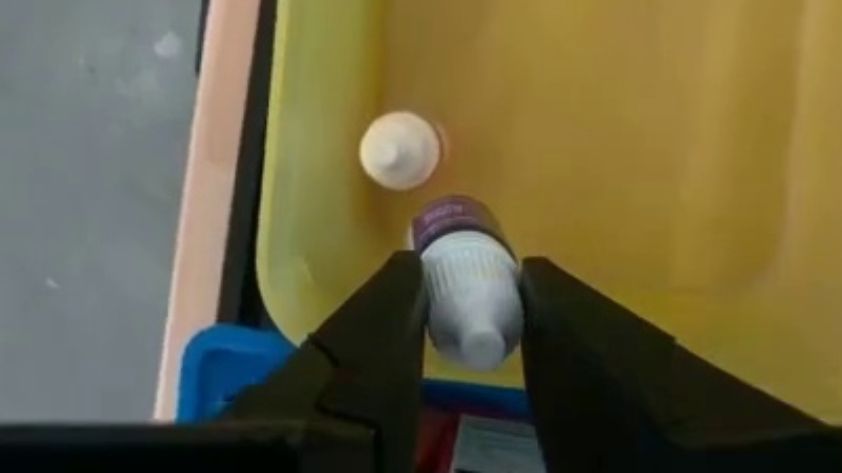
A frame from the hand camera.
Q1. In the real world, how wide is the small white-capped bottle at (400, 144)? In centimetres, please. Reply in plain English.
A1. The small white-capped bottle at (400, 144) has a width of 1.7 centimetres.

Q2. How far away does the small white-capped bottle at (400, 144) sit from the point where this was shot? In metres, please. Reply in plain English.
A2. From where the picture was taken, the small white-capped bottle at (400, 144) is about 0.149 metres away.

